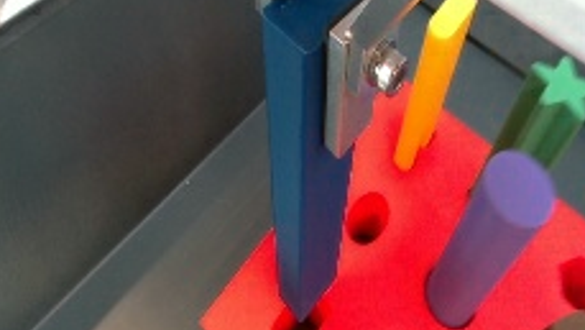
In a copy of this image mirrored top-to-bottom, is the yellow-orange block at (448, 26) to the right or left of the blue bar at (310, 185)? right
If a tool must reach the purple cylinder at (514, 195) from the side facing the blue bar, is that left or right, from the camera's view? left
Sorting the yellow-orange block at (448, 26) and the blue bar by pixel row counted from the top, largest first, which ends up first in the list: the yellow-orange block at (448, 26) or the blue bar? the blue bar
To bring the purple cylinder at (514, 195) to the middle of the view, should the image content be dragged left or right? left
